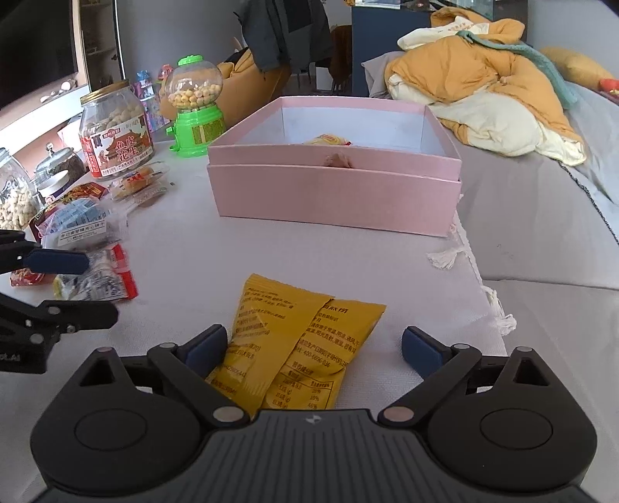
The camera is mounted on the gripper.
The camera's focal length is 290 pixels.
What's nearer the camera in this picture, the surface at (121,59) or the surface at (236,100)?
=> The surface at (236,100).
In the actual world, the surface at (303,325) is how far from the surface at (294,41)?
=> About 140.6 centimeters.
Is it more than 20 centimeters from the camera to the surface at (254,221)? Answer yes or no.
=> Yes.
Find the real distance, not the image one, between the surface at (143,274) and the surface at (121,59).
=> About 271.9 centimeters.
